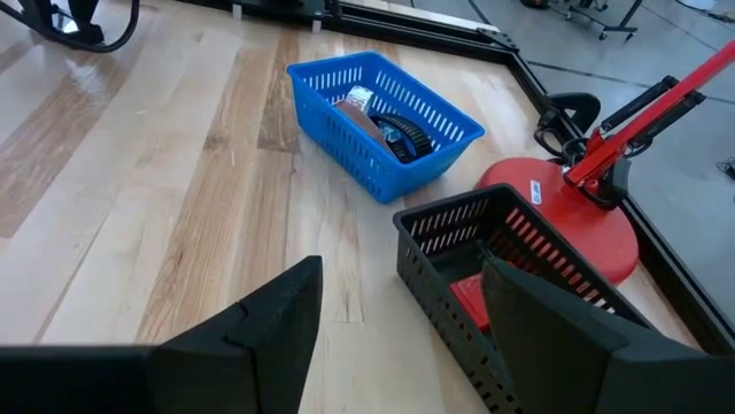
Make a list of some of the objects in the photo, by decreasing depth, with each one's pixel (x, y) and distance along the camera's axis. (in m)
blue plastic basket: [318, 84]; 0.362 m
red lamp: [569, 196]; 0.341 m
red object: [605, 238]; 0.317 m
red object: [601, 154]; 0.296 m
black plastic basket: [439, 247]; 0.287 m

